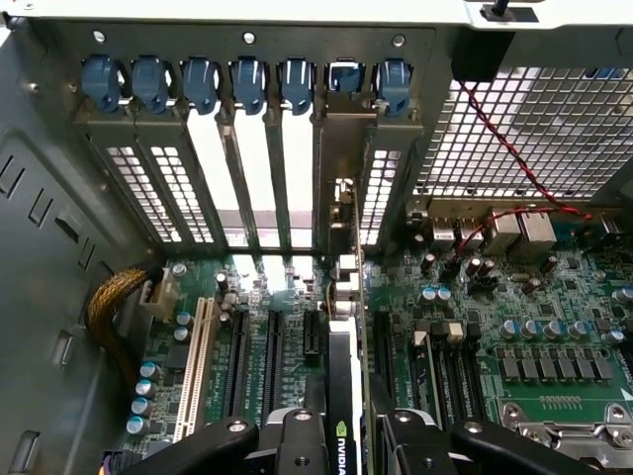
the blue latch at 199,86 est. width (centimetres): 1.2
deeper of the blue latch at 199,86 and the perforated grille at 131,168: perforated grille
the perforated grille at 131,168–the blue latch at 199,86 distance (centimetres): 5.9
